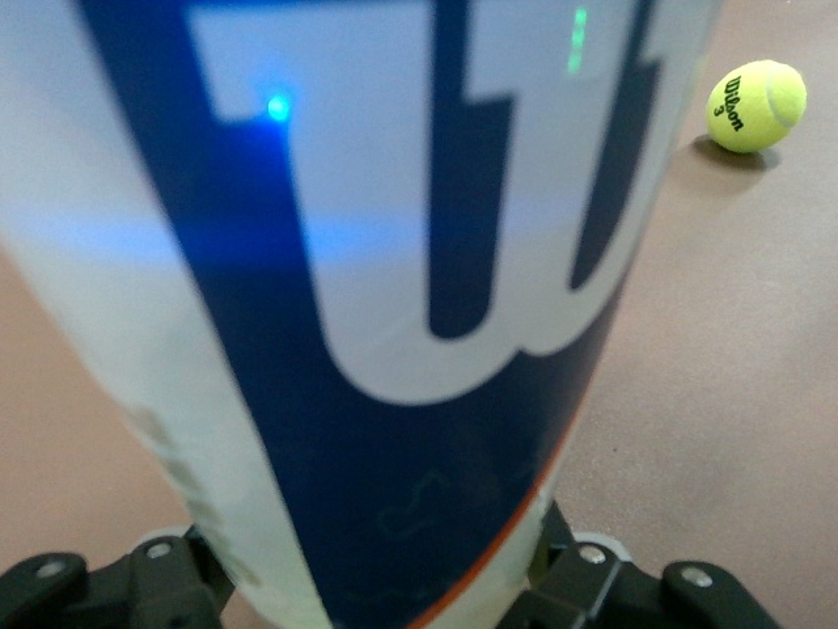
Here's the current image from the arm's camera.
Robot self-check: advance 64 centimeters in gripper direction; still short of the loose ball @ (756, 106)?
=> no
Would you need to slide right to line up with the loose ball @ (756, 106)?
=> yes
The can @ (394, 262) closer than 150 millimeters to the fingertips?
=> yes
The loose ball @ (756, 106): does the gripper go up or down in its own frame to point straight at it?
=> up
